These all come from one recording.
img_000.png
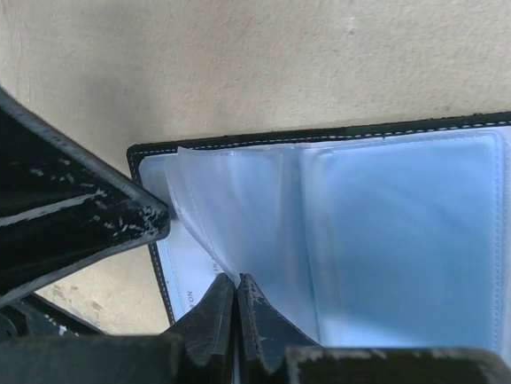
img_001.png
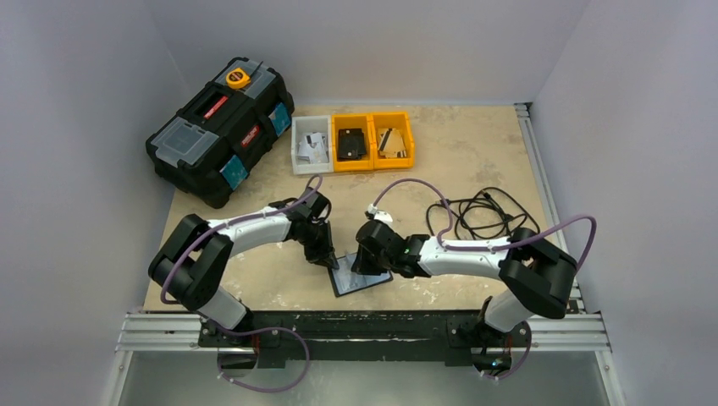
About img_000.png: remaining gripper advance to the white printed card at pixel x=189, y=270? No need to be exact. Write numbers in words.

Two centimetres

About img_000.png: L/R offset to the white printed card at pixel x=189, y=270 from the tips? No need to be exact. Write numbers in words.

Two centimetres to the left

